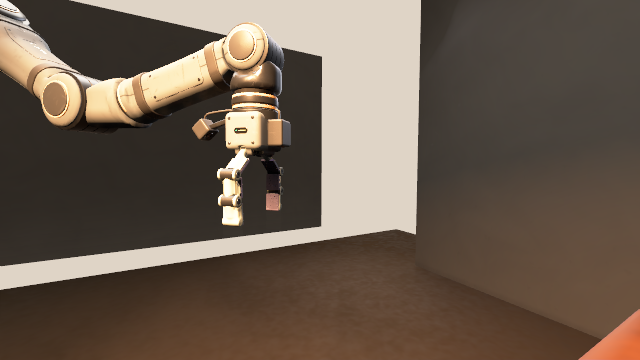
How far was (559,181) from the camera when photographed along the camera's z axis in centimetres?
170.4

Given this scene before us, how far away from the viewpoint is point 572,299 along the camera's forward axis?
1664 mm

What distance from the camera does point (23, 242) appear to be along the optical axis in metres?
2.708

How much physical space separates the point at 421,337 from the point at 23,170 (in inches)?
146.75

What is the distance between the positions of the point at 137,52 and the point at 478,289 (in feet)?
13.308

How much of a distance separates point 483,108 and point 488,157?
37.0 cm

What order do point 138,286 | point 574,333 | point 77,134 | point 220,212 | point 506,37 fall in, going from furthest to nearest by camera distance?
point 220,212 → point 77,134 → point 138,286 → point 506,37 → point 574,333

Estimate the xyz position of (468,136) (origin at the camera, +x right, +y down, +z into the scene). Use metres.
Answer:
(1.170, -0.343, 2.199)

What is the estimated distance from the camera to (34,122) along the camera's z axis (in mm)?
2705

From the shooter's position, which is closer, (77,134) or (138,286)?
(138,286)

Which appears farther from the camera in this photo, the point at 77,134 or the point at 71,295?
the point at 77,134

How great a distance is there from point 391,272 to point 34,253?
11.375 ft

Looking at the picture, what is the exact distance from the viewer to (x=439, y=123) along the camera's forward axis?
242.4 cm

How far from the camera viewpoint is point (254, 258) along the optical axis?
9.448 ft

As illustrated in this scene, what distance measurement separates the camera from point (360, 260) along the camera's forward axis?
9.279 ft

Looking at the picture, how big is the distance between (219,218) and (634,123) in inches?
146.22

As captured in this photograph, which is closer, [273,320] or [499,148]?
[273,320]

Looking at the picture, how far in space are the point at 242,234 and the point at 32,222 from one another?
6.797 ft

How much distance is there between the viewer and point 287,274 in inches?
97.00

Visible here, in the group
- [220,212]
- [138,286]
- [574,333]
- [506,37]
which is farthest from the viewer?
[220,212]

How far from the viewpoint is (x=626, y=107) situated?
1452 mm

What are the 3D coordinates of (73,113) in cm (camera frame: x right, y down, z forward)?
(-38.0, -10.3, 43.1)

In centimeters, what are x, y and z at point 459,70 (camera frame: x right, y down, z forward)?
(112.5, -88.3, 225.1)
